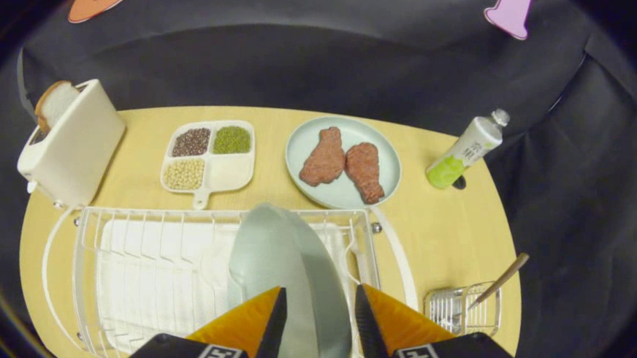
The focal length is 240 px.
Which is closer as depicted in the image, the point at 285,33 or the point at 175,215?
the point at 175,215

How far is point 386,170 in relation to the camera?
1.369 feet

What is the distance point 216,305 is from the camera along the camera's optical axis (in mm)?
242

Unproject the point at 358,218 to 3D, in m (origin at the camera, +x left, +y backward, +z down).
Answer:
(-0.054, -0.315, 0.062)

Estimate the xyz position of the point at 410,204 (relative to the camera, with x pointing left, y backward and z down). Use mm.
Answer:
(-168, -402, 52)

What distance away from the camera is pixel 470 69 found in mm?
448

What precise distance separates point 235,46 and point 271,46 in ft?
0.250

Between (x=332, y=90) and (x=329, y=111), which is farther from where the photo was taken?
(x=329, y=111)

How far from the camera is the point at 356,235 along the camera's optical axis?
327 mm

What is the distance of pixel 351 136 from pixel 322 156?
3.81 inches

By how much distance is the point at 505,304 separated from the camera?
0.301m

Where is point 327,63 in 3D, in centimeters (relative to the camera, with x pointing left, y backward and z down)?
(-1.9, -46.6, -29.8)

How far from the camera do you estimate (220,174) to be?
0.358 meters

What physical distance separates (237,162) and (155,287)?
0.858 feet

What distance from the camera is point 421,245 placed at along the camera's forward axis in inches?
14.11

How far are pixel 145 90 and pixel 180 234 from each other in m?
0.450

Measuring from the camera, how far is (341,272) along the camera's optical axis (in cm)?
30.3

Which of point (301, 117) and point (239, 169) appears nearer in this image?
point (239, 169)

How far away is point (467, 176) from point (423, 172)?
14.5 centimetres

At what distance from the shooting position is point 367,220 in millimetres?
281

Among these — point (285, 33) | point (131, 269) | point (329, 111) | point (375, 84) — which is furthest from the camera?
point (329, 111)

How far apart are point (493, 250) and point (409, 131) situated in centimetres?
37.4

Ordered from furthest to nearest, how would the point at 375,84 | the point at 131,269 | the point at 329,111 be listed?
1. the point at 329,111
2. the point at 375,84
3. the point at 131,269
